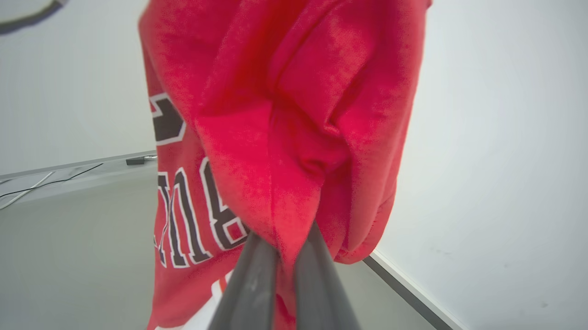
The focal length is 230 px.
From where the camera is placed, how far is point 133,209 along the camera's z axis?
738mm

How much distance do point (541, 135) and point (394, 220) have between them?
336 millimetres

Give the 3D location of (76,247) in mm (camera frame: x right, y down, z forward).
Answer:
(-606, 181, 597)

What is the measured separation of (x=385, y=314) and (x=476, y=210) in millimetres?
353

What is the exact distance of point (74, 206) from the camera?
0.69 m

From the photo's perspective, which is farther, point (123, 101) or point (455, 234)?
point (123, 101)

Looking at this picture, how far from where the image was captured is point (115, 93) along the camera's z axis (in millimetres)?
677

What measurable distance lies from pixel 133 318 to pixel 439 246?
2.360 ft

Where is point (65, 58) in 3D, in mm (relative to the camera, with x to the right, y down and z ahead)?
(-623, -339, 570)

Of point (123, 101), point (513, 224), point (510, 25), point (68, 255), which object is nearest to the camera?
point (510, 25)

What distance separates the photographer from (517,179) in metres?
0.39

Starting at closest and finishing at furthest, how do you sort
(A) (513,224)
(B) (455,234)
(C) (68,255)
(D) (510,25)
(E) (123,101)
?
(D) (510,25) → (A) (513,224) → (B) (455,234) → (C) (68,255) → (E) (123,101)

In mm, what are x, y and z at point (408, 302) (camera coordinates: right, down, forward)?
(316, 332, 610)

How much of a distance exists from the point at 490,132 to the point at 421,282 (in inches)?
15.46

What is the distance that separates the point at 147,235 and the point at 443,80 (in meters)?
0.86

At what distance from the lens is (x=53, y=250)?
1.880 feet

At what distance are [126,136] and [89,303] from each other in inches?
20.28

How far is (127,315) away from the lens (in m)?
0.49

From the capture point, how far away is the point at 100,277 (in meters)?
0.54

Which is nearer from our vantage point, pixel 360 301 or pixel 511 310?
pixel 511 310

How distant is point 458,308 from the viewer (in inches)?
20.19

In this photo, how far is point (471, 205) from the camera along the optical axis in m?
0.46

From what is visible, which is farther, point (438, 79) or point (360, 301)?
point (360, 301)
